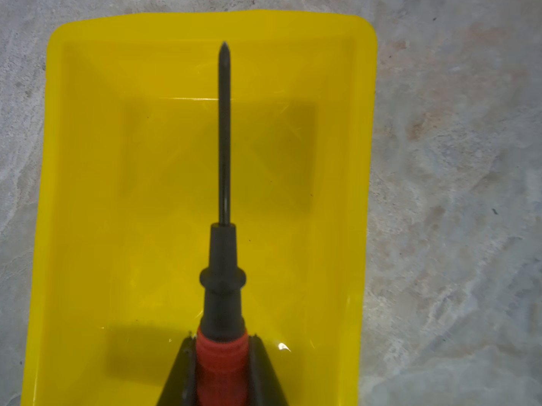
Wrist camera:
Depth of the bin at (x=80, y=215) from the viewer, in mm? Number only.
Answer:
151
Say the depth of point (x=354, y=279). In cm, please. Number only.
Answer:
13.7
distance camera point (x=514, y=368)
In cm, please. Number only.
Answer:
21.6
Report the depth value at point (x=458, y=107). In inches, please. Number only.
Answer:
8.7
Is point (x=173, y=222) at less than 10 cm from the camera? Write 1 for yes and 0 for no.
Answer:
0
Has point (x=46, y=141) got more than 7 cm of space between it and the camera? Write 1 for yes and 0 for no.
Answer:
1
